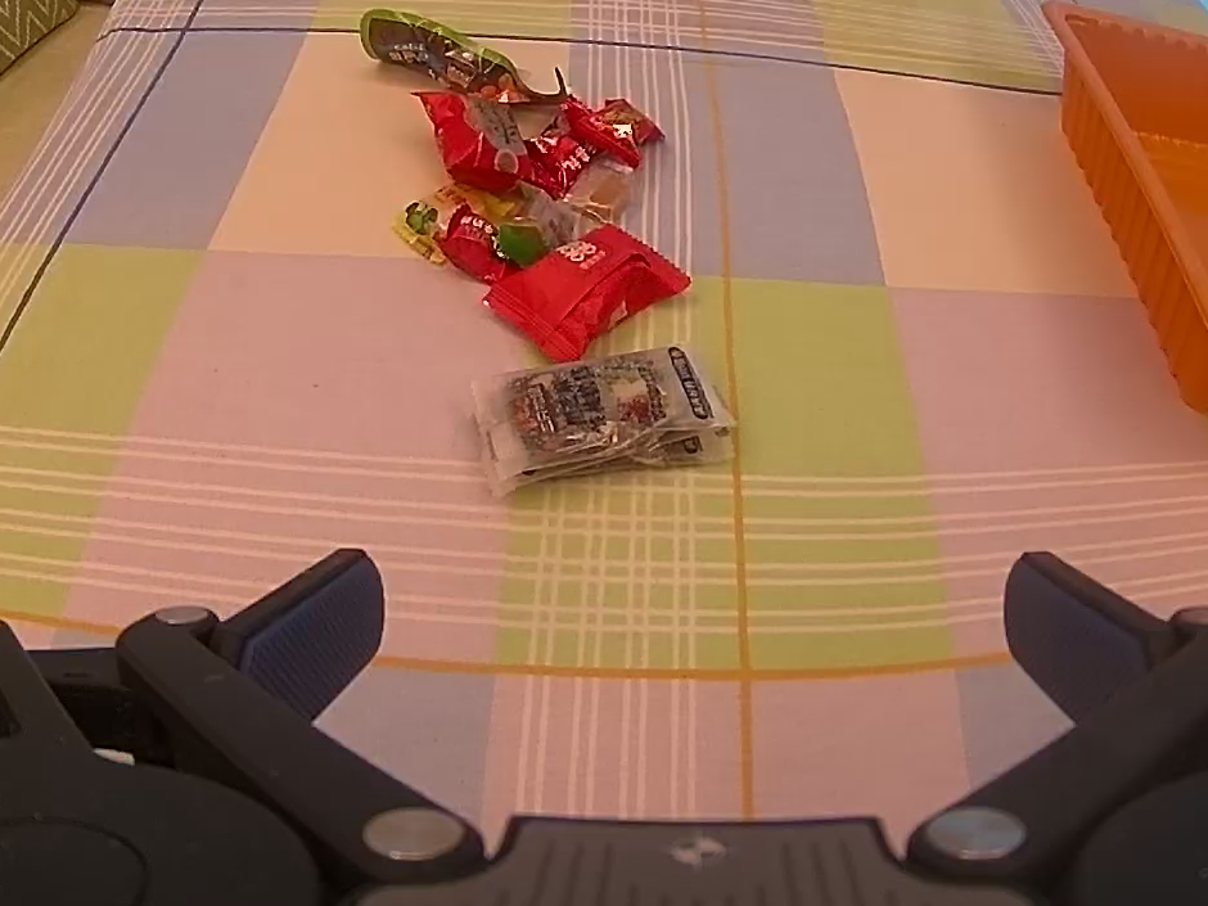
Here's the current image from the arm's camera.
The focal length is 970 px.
The longest measurement of the red foil snack packet at [603, 276] is around 6.2 cm.
The estimated width of the red foil snack packet at [603, 276] is 3.6 cm.
